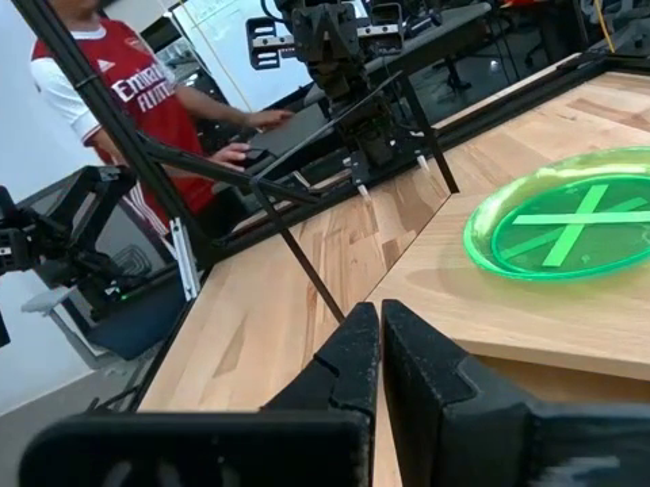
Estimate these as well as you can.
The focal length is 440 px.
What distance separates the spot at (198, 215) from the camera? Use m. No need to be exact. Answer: 0.81 m
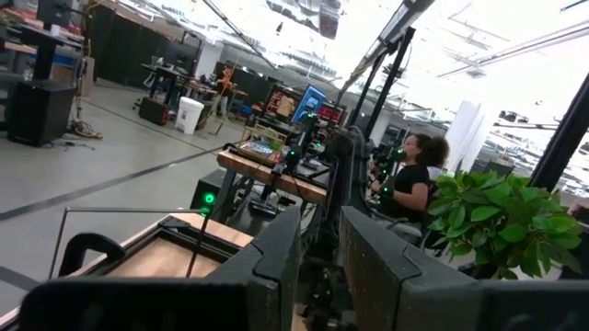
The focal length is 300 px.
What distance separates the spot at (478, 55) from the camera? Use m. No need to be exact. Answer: 4.14 m
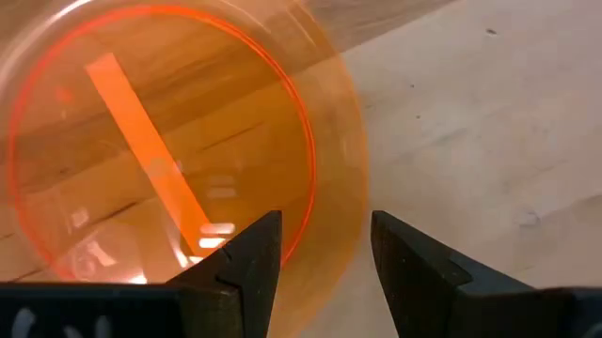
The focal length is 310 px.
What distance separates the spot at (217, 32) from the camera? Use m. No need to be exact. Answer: 0.11 m
